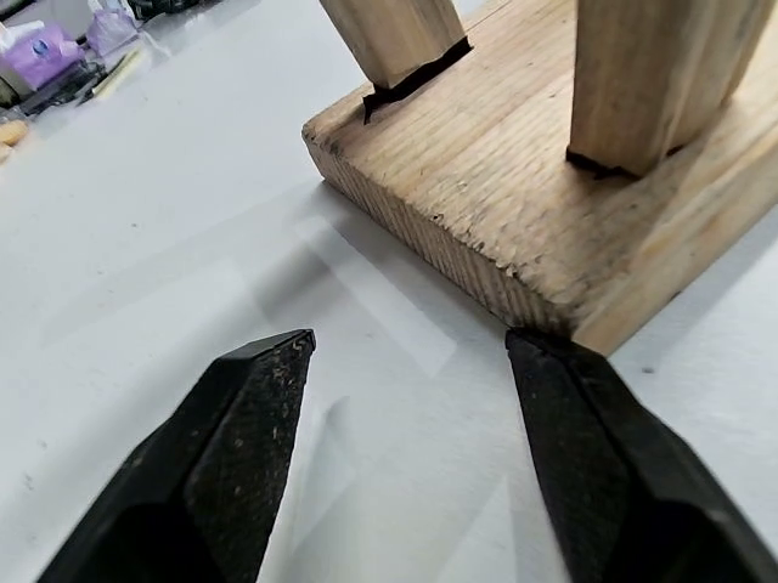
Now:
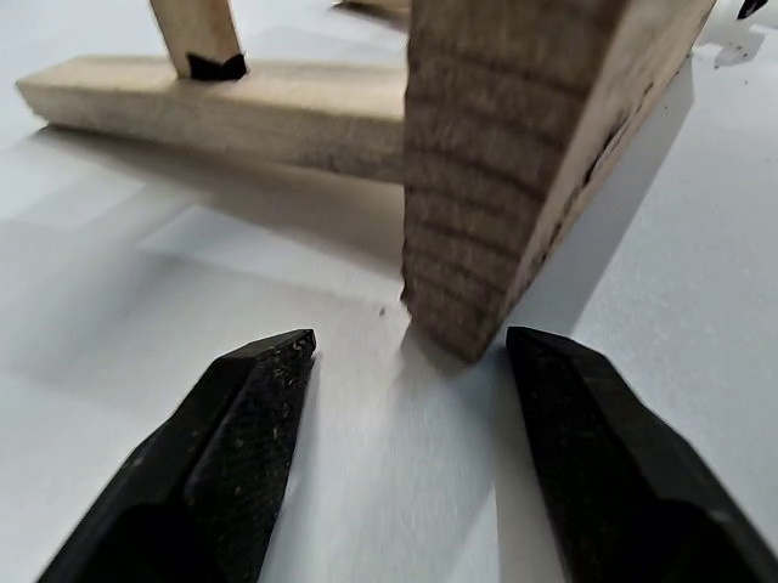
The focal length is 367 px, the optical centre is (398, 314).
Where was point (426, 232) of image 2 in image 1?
moved
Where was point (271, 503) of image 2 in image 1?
on the gripper
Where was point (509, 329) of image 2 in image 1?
on the gripper
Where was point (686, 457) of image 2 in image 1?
on the gripper
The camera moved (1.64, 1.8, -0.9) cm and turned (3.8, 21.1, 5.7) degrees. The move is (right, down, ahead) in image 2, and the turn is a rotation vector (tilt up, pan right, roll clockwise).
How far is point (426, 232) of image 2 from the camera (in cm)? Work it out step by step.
In image 1: it moved, so can't triangulate
Estimated depth ~ 8.0 cm
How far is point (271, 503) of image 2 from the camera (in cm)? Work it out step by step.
In image 1: it moves with the camera, so can't triangulate
Estimated depth ~ 7.4 cm
